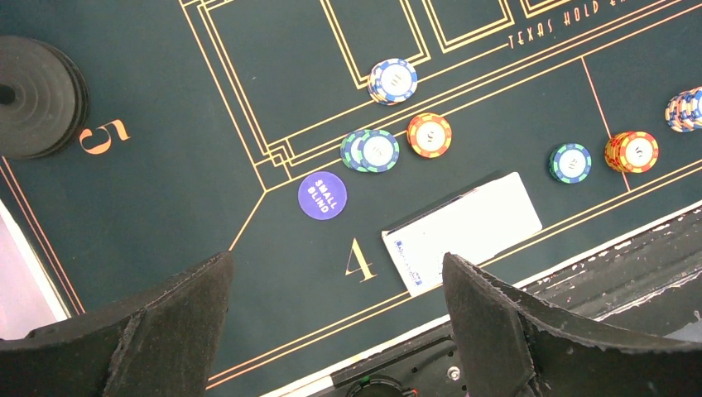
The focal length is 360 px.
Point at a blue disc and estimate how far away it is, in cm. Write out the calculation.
Pixel: (322, 195)
Edges: (298, 196), (347, 196)
Span in the image = 347 - 298 = 49 px
Actual span ≈ 4.8 cm
Depth = focal length · actual span / span in the image = 360 · 4.8 / 49 = 35.3 cm
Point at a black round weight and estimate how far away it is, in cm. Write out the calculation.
Pixel: (37, 95)
Edges: (44, 42), (44, 156)
Span in the image = 156 - 42 = 114 px
Actual span ≈ 10.1 cm
Depth = focal length · actual span / span in the image = 360 · 10.1 / 114 = 31.9 cm
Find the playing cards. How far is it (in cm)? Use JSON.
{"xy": [463, 230], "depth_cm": 34.4}
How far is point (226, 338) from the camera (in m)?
0.356
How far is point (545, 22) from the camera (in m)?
0.352
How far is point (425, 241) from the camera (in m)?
0.343
